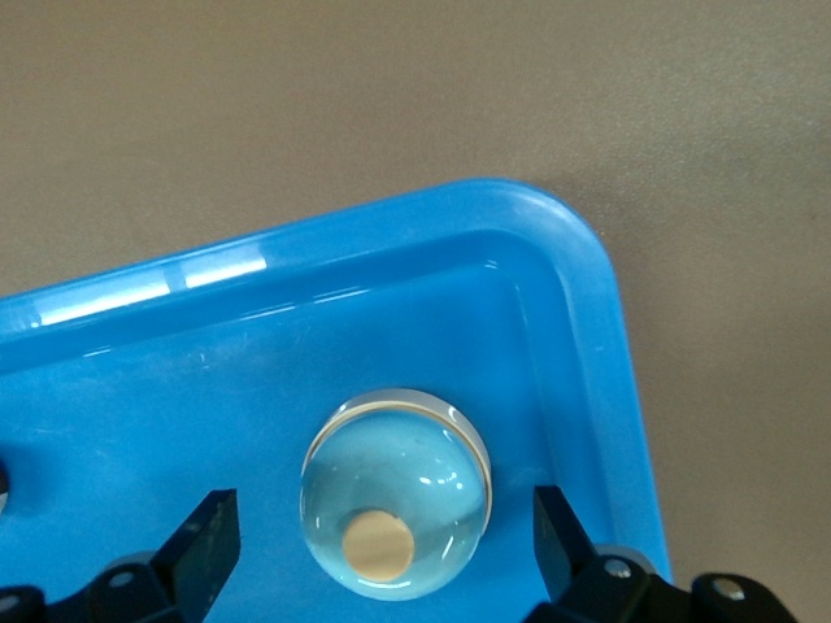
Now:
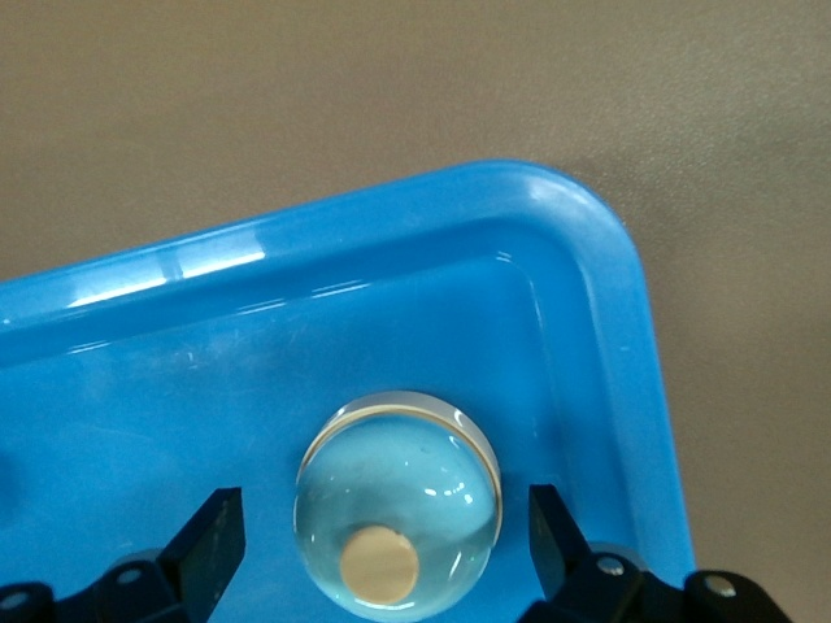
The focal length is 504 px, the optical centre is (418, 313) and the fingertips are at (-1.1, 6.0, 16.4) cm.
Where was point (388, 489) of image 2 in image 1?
[386, 477]
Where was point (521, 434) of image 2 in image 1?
[509, 427]
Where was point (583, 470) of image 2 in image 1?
[566, 460]
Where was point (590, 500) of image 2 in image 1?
[572, 487]
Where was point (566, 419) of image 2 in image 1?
[549, 413]
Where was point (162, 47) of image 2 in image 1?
[175, 70]
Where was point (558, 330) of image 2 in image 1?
[541, 332]
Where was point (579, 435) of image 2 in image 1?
[561, 427]
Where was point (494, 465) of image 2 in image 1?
[484, 456]
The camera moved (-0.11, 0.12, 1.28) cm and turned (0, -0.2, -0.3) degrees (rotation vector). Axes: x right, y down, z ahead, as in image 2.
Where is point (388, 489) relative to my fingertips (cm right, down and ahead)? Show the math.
Match in image 1: (386, 477)
Lens distortion: small
Without the rotation = (386, 477) rotated by (0, 0.2, 0.3) degrees = (387, 477)
Parallax in y = 477 - 489 = -12 px
Pixels from centre = 477 - 313 = 164 px
Depth = (focal length * move down - pixels from centre * move ahead) / parallax = (504 * 0.12 - 164 * 1.28) / (-12) = (60.48 - 209.92) / (-12) = -149.44 / (-12) = 12.5 cm
Right of the camera = (x - centre x) * depth / focal length = (388 - 418) * 12.5 / 504 = -0.7 cm
Down from the camera = (y - centre y) * depth / focal length = (489 - 313) * 12.5 / 504 = 4.4 cm
Offset = (right, down, depth) - fingertips = (-0.7, 4.4, 12.5) - (-1.1, 6.0, 16.4) = (0.4, -1.6, -3.9) cm
Between the fingers? no
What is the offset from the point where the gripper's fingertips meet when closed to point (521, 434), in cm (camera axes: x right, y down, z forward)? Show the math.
Match in image 1: (509, 427)
Lens distortion: small
Without the rotation = (509, 427) rotated by (0, 0.2, 0.3) degrees = (510, 428)
Parallax in x = 510 - 521 = -11 px
Pixels from centre = 510 - 418 = 92 px
Depth = (focal length * move right - pixels from centre * move ahead) / parallax = (504 * (-0.11) - 92 * 1.28) / (-11) = (-55.44 - 117.76) / (-11) = -173.2 / (-11) = 15.7 cm
Right of the camera = (x - centre x) * depth / focal length = (521 - 418) * 15.7 / 504 = 3.2 cm
Down from the camera = (y - centre y) * depth / focal length = (434 - 313) * 15.7 / 504 = 3.8 cm
Offset = (right, down, depth) - fingertips = (3.2, 3.8, 15.7) - (-1.1, 6.0, 16.4) = (4.3, -2.2, -0.7) cm
Between the fingers? no
